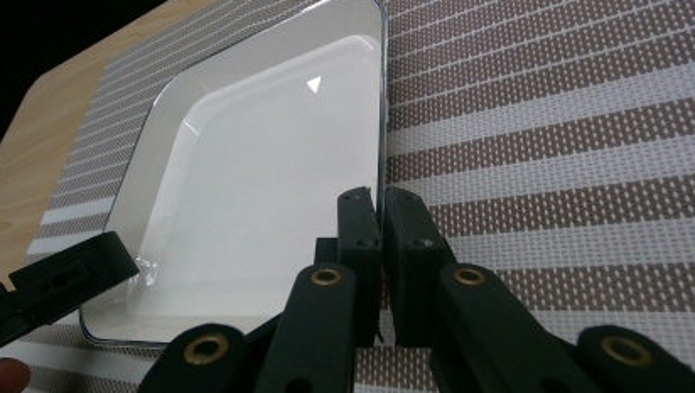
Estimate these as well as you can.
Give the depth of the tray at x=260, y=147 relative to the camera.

About 182 millimetres

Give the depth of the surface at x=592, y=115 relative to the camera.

About 111 millimetres

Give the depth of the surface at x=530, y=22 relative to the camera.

About 134 millimetres

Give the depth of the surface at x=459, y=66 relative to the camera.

About 142 millimetres

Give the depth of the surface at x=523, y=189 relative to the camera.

About 113 millimetres

